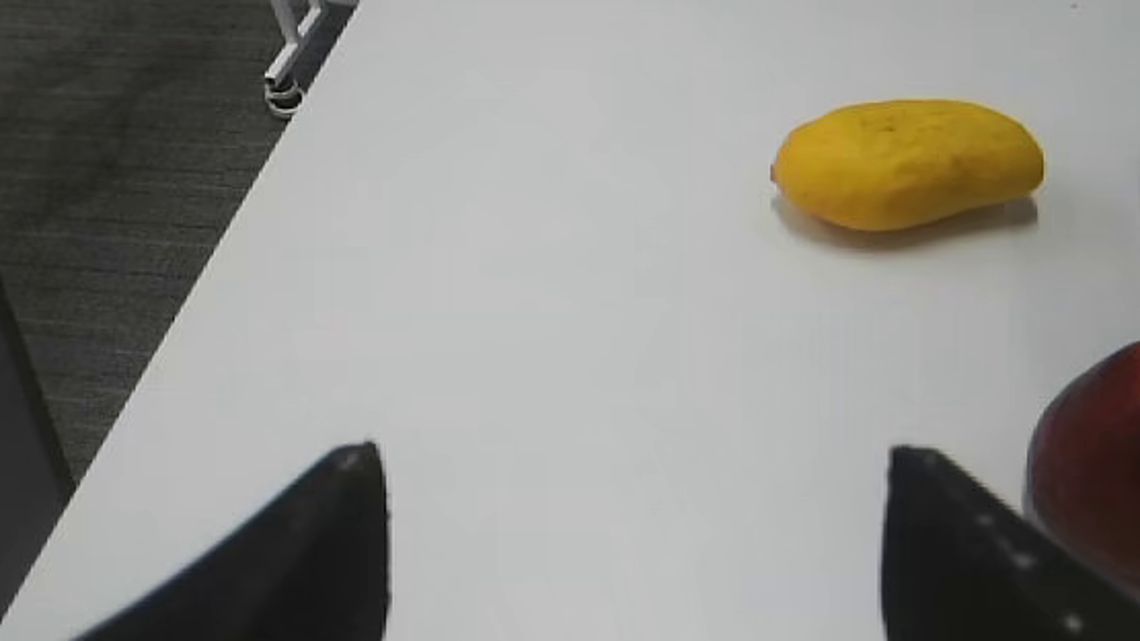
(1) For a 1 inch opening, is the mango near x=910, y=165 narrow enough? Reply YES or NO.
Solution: NO
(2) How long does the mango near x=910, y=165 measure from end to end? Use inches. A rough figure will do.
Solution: around 5 inches
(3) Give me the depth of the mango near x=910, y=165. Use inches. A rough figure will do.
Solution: around 17 inches
